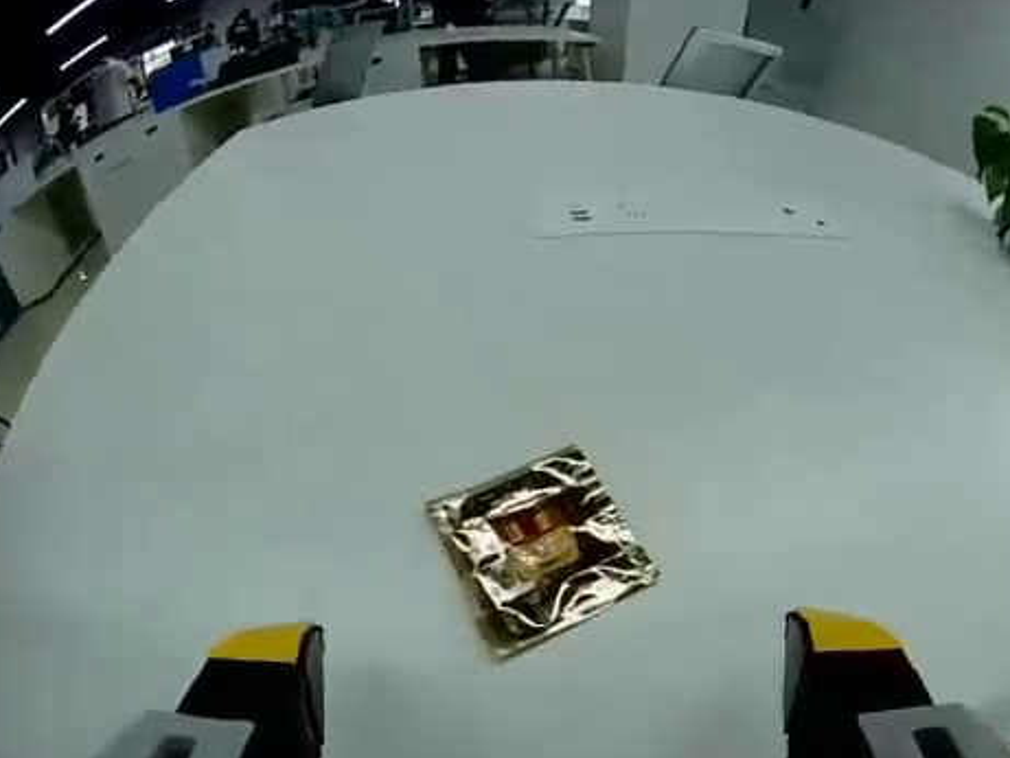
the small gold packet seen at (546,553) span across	6.1 cm
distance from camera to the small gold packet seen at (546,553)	15.8 cm
